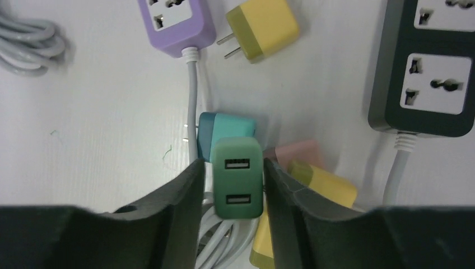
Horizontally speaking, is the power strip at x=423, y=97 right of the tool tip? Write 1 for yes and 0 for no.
1
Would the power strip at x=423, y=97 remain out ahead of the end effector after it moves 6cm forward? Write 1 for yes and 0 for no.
0
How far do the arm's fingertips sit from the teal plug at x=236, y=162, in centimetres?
2.5cm
